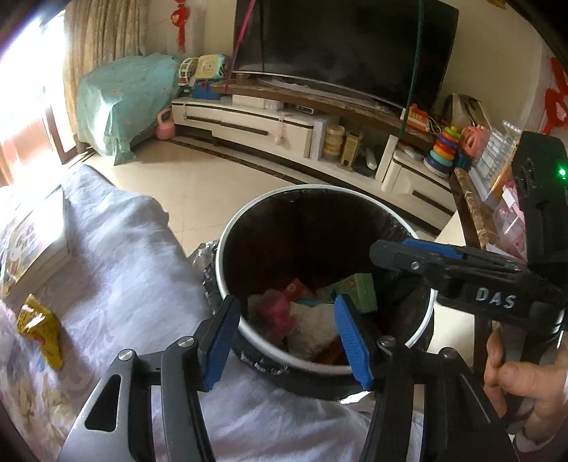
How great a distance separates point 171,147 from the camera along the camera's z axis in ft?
4.23

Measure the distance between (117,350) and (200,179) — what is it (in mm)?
1082

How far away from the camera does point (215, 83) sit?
3.310 feet

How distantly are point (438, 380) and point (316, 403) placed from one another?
0.379 feet

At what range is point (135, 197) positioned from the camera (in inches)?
9.34

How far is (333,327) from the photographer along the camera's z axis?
203 millimetres

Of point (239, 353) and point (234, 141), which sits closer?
point (239, 353)

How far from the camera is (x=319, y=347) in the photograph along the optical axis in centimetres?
19.6

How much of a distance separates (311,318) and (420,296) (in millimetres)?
110

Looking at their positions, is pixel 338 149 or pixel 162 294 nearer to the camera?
pixel 162 294

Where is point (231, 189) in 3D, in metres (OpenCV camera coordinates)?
(-0.263, -0.262, 1.015)

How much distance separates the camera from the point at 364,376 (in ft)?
0.20

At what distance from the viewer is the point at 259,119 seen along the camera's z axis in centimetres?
100.0

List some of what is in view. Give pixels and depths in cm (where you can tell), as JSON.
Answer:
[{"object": "green carton", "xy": [357, 290], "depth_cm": 22.8}, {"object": "TV stand", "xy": [284, 124], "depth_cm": 95.8}, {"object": "round black-lined trash bin", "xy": [227, 249], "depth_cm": 17.7}, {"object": "pink wrapper", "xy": [275, 313], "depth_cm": 20.0}, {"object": "grey tablecloth", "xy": [117, 270], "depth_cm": 16.1}, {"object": "yellow wrapper", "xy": [37, 329]}]

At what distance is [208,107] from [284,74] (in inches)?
19.54

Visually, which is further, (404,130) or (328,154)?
(328,154)

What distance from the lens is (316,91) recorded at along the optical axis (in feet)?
2.80

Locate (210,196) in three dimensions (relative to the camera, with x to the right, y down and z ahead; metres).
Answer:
(-0.356, -0.223, 0.973)
